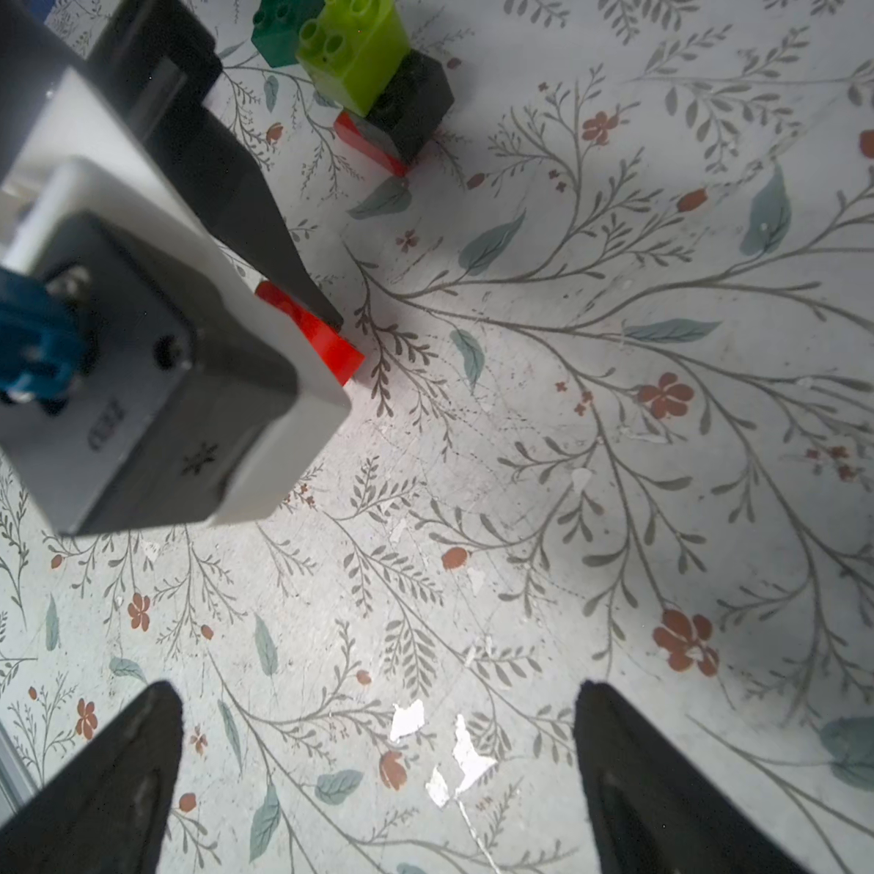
[request] How should the jaws travel relative to themselves to get to the lime green brick at x=355, y=45?
[A] 0.012 meters to the left, then 0.127 meters down, then 0.166 meters forward [B] 0.012 meters to the left, then 0.127 meters up, then 0.166 meters forward
[reply] B
